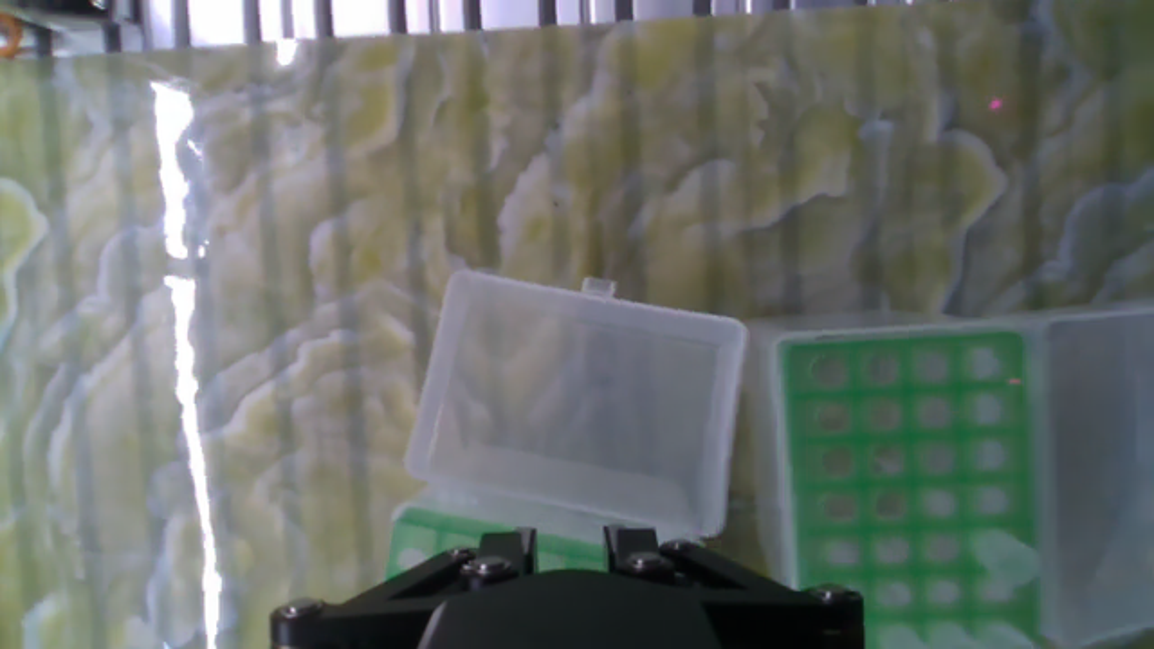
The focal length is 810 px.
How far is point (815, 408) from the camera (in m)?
0.297
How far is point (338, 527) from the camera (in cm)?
45.2
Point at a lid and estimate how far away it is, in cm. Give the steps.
Location: (583, 381)
Endpoints: (430, 364), (732, 425)
Apparent size = sqrt((732 - 430)^2 + (425 - 364)^2) = 308 px
Actual size ≈ 16.5 cm
Depth = focal length * actual size / apparent size = 810 * 16.5 / 308 = 43.4 cm
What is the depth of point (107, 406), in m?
0.458
